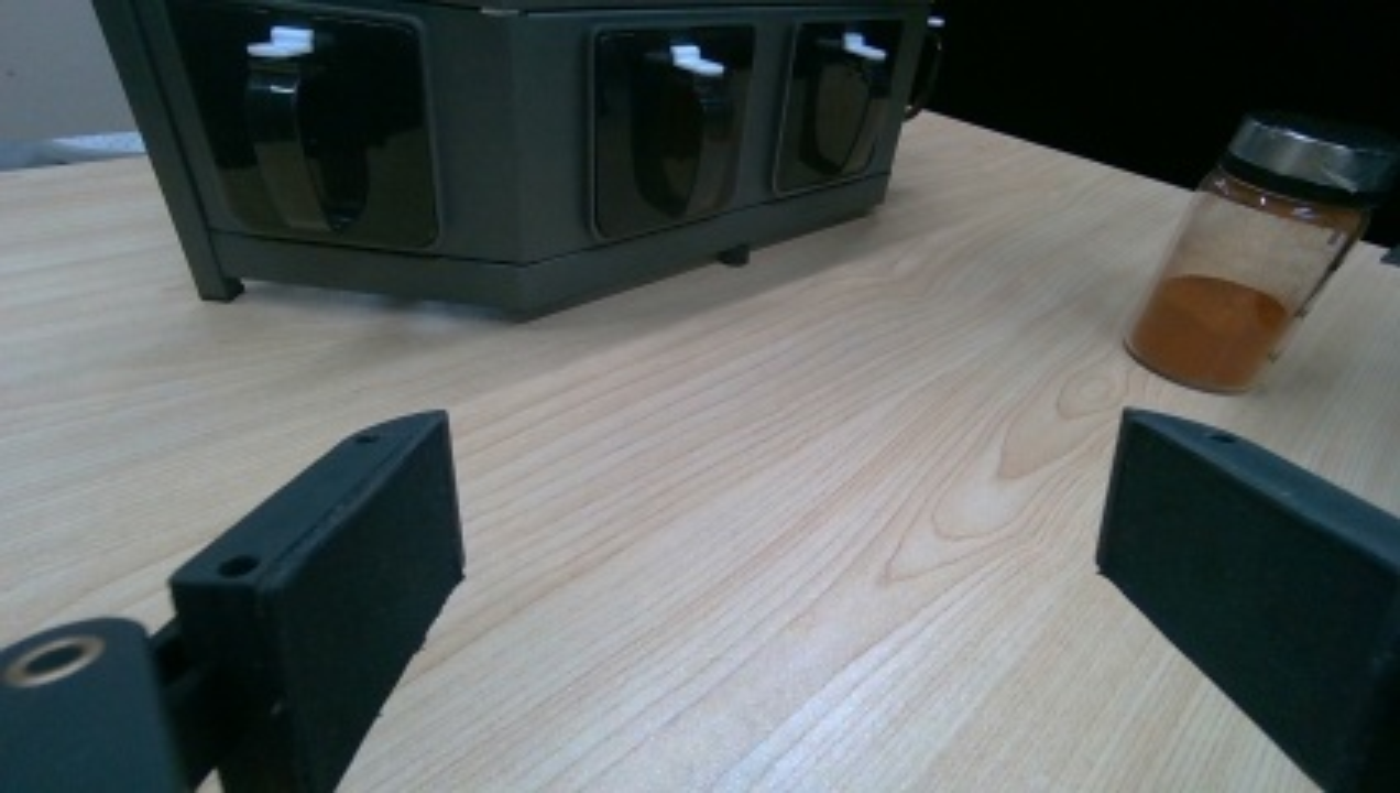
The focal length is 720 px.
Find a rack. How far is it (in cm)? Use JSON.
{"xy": [496, 150], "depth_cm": 26.6}
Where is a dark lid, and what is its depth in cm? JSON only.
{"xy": [1315, 156], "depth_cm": 25.9}
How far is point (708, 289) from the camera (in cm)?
36.4
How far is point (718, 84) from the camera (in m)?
0.282
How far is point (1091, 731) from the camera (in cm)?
17.7
